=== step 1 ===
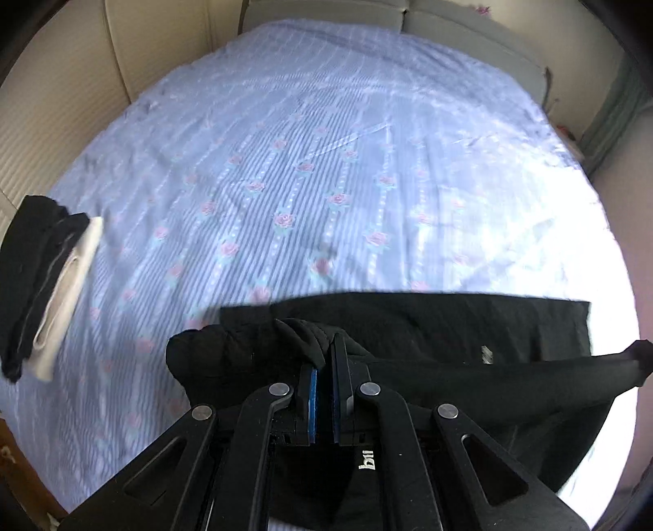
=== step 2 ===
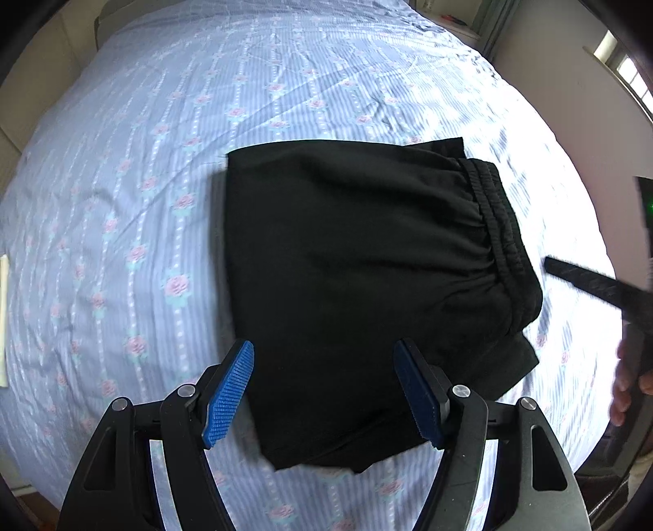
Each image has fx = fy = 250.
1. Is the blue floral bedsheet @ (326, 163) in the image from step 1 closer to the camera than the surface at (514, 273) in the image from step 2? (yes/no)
No
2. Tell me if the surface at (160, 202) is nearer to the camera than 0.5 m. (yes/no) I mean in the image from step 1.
Yes
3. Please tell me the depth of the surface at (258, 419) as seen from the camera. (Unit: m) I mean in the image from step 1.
0.062
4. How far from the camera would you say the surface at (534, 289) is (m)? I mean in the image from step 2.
0.162
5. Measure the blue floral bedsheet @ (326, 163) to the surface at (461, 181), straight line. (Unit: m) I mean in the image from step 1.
0.179
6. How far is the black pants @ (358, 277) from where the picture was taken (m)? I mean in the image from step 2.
0.185
